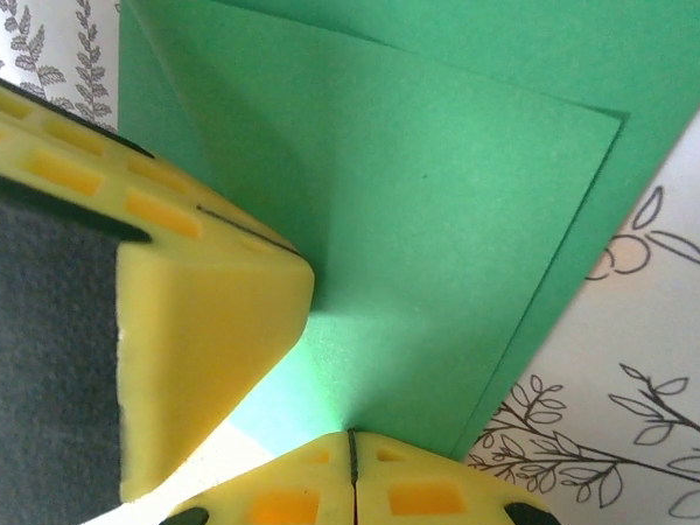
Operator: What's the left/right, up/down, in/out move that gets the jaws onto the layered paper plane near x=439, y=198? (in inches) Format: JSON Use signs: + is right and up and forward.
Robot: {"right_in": 0.5, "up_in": 2.1, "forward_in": -0.2}
